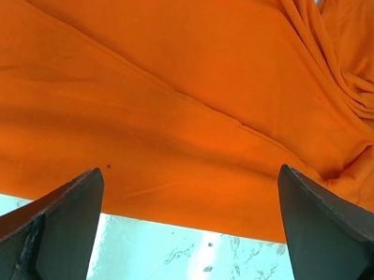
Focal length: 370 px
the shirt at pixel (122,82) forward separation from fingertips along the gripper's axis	13 cm
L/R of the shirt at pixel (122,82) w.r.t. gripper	left
